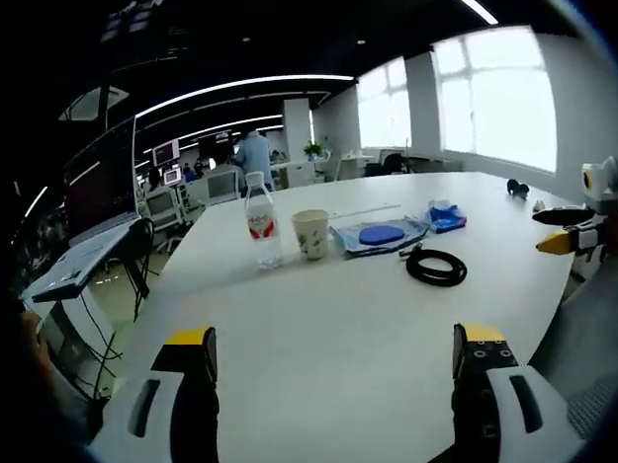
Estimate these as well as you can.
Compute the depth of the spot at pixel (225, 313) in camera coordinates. The camera is 28.2 centimetres from the spot at pixel (225, 313).
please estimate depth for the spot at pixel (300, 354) Approximately 20.6 centimetres.
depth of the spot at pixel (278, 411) Estimated at 14.1 centimetres.
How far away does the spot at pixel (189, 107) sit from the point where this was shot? 390.9 centimetres.
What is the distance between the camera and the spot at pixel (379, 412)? Depth: 12.6 centimetres.
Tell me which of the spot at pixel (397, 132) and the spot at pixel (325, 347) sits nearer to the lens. The spot at pixel (325, 347) is closest.
